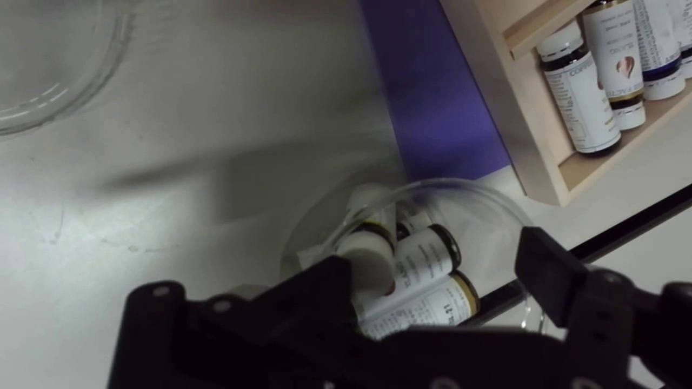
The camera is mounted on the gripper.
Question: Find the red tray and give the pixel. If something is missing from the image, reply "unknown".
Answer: unknown

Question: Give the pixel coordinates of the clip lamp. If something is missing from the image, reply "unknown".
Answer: unknown

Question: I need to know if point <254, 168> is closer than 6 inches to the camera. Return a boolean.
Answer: False

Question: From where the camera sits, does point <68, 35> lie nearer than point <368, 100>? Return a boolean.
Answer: True

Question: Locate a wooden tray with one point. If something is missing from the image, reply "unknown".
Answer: <511, 108>

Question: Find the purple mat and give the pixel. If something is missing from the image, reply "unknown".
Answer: <432, 92>

